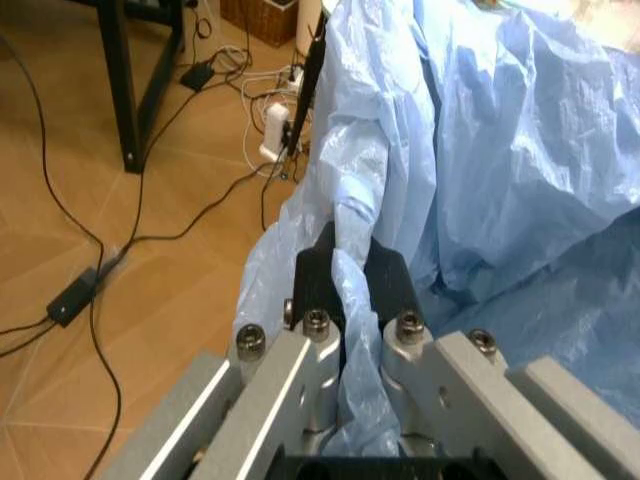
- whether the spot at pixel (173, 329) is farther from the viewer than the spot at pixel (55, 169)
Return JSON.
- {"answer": false}
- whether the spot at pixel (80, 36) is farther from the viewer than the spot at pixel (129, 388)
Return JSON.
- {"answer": true}
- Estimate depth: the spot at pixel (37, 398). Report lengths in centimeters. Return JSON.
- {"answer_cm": 73.7}
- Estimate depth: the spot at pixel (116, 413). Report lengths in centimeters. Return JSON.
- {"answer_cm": 75.9}
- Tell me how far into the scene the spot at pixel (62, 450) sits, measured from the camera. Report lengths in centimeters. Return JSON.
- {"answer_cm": 70.1}
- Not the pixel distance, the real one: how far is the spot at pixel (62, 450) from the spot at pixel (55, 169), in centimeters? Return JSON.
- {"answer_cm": 71.8}
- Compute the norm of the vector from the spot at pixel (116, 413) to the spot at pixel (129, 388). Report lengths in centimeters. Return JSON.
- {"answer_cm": 4.8}
